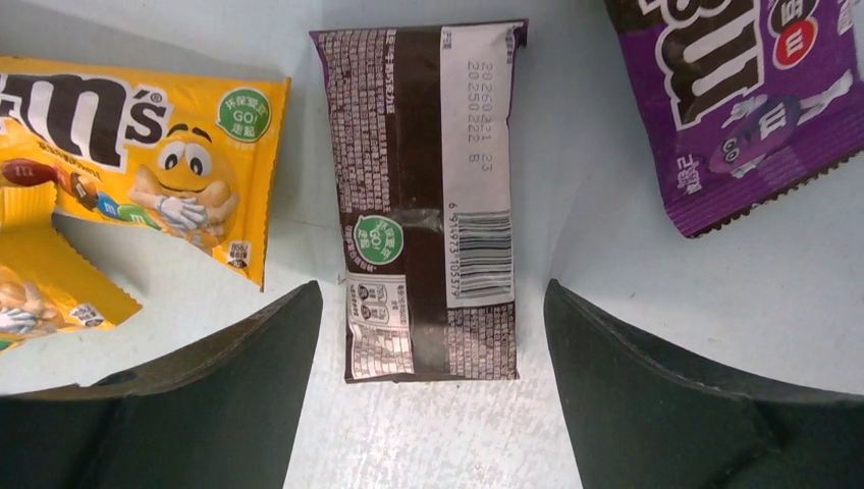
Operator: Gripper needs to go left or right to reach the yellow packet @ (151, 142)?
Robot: left
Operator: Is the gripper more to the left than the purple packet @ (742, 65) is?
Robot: yes
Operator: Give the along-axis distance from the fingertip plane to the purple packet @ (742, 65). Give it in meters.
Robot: about 0.023 m
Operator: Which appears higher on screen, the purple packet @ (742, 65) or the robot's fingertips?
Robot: the purple packet @ (742, 65)
